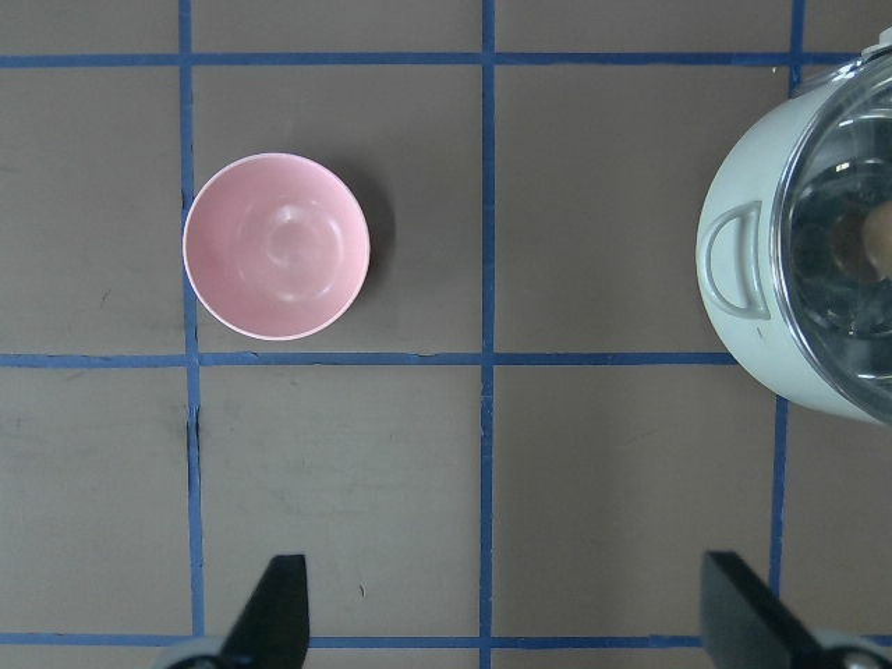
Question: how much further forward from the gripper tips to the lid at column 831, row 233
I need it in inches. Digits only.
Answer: 12.8

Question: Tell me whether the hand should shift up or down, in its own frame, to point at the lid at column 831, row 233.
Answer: up

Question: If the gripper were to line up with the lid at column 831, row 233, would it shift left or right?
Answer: right

